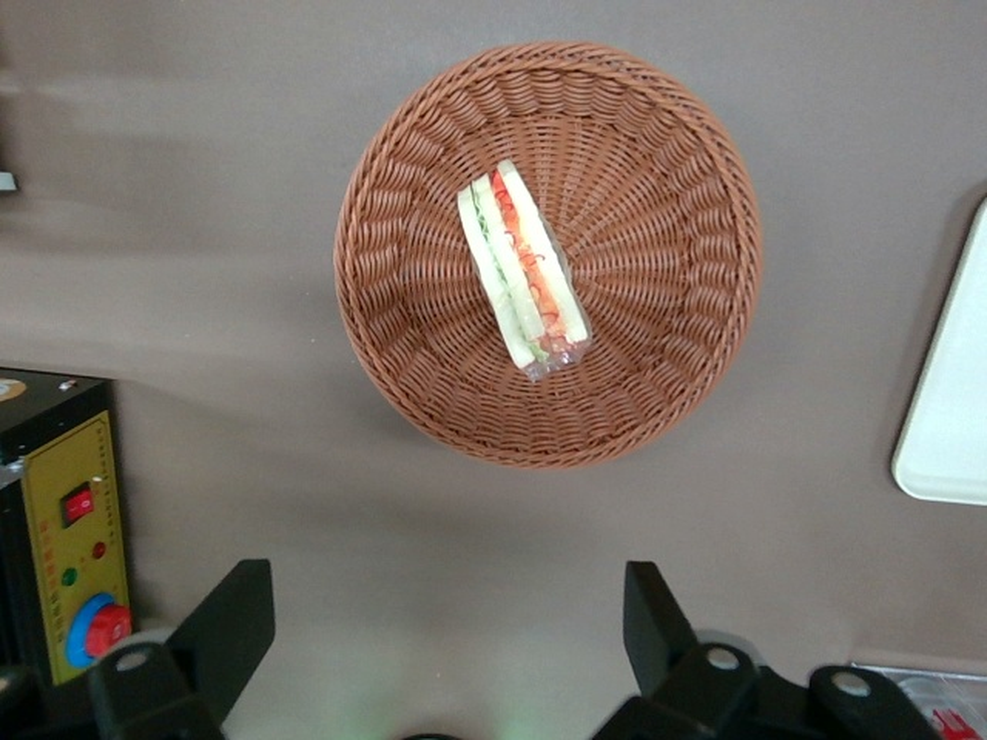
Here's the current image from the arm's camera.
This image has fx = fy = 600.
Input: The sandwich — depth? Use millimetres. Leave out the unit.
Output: 369
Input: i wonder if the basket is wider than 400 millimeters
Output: no
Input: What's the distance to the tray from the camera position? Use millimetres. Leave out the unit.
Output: 495
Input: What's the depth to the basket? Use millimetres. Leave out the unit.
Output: 453
